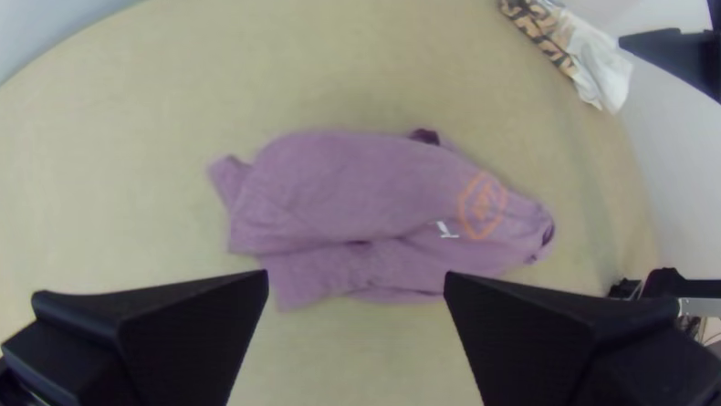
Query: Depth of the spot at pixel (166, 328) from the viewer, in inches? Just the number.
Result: 2.1
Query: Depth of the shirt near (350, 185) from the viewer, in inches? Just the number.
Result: 10.7
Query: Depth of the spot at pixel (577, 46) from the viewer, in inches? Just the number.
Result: 15.6
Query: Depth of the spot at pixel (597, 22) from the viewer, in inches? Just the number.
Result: 37.7
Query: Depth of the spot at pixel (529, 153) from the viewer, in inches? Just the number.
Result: 15.4
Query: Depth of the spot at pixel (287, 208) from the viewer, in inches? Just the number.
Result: 10.4
